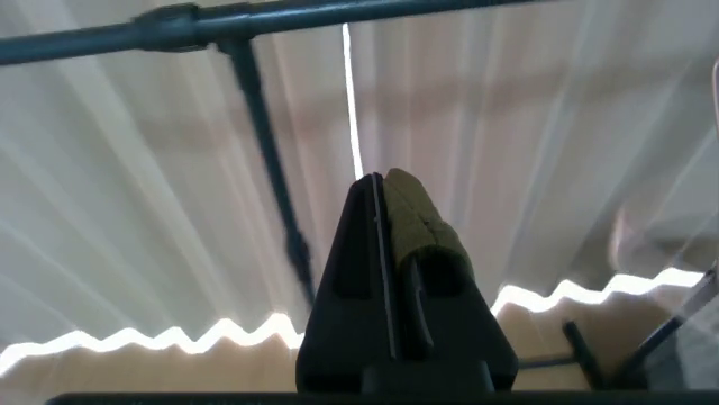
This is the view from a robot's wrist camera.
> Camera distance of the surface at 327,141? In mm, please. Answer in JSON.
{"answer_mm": 733}
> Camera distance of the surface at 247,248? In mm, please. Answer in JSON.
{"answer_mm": 961}
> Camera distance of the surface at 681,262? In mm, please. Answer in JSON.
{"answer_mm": 1083}
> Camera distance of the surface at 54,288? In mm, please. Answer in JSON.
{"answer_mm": 1047}
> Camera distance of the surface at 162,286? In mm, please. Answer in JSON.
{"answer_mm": 1053}
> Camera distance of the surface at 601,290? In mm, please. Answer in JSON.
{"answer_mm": 1188}
